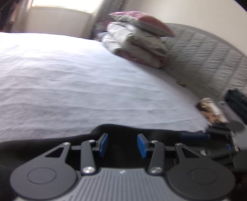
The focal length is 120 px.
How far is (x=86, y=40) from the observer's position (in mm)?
1045

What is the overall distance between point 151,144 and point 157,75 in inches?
29.68

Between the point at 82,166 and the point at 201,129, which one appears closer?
the point at 82,166

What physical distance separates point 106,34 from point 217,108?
1.83 m

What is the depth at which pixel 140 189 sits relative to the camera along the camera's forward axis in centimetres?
4.4

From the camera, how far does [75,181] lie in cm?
4.8

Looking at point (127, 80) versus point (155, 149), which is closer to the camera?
point (155, 149)

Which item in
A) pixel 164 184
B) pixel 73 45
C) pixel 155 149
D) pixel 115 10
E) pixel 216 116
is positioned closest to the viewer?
pixel 164 184

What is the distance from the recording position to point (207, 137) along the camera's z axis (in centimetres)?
16.1

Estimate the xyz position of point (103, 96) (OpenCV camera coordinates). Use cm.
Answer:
(-4.7, -3.0, 28.6)

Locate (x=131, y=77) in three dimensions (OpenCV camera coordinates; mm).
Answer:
(38, -140, 501)

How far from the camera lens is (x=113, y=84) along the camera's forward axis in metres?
0.37

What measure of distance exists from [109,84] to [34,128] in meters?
0.27

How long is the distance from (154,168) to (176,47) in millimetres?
1276

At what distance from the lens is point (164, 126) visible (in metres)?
0.28

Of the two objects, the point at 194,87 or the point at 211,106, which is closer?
the point at 211,106

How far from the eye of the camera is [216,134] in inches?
5.93

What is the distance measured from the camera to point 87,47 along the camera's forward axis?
741mm

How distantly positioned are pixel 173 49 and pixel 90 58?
94.1cm

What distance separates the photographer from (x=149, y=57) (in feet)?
3.03

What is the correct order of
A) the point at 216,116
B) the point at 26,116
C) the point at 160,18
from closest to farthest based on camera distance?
the point at 26,116
the point at 216,116
the point at 160,18

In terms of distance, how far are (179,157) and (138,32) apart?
904mm

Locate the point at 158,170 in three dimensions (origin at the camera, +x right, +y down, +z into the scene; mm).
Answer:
(21, 36, 59)
